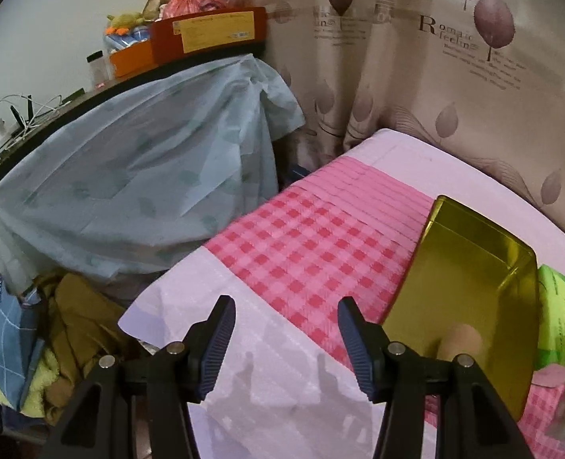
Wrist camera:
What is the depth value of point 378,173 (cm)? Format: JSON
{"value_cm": 38.5}
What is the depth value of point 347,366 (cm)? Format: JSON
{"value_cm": 18.6}
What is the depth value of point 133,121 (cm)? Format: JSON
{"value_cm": 47.2}
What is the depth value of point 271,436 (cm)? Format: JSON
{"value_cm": 14.5}
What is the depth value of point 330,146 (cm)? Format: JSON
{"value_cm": 60.8}
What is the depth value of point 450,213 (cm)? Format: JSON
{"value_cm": 27.1}
